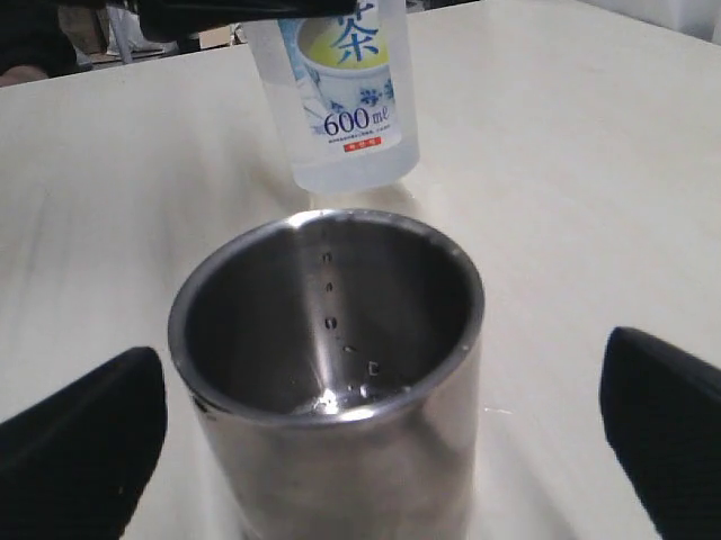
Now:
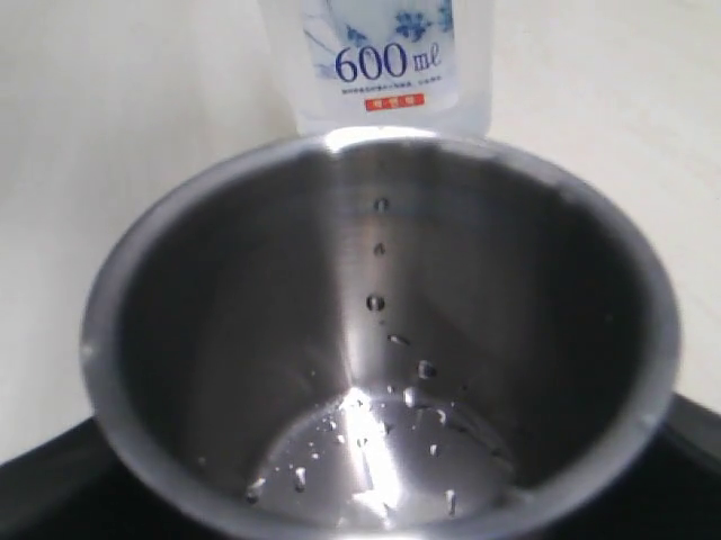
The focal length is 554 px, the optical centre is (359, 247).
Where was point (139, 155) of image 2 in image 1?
[164, 222]
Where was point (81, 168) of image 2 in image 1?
[119, 235]
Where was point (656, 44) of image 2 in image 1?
[572, 108]
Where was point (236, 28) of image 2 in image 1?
[230, 112]
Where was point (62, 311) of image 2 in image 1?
[124, 344]
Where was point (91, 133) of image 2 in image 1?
[122, 206]
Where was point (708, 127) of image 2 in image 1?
[611, 172]
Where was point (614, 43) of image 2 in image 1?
[539, 109]
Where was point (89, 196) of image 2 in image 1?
[129, 256]
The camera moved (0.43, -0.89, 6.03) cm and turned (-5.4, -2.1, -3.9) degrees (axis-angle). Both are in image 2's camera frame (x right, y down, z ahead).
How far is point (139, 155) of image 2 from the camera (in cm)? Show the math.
Match in image 1: (164, 222)
Lens distortion: small
Without the rotation = (164, 222) rotated by (5.4, 2.1, 3.9) degrees = (189, 157)
Shift in x = 189 − 139 = 50 px
Pixels from centre = 189 − 359 = -170 px
Depth = (focal length × move right − pixels from centre × move ahead) ÷ shift = (554 × 0.43 − (-170) × 6.03) ÷ 50 = (238.22 − (-1025.1)) ÷ 50 = 1263.32 ÷ 50 = 25.3 cm
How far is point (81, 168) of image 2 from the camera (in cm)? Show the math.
Match in image 1: (119, 235)
Lens distortion: small
Without the rotation = (119, 235) rotated by (5.4, 2.1, 3.9) degrees = (144, 168)
Shift in x = 144 − 81 = 63 px
Pixels from centre = 144 − 359 = -215 px
Depth = (focal length × move right − pixels from centre × move ahead) ÷ shift = (554 × 0.43 − (-215) × 6.03) ÷ 63 = (238.22 − (-1296.45)) ÷ 63 = 1534.67 ÷ 63 = 24.4 cm
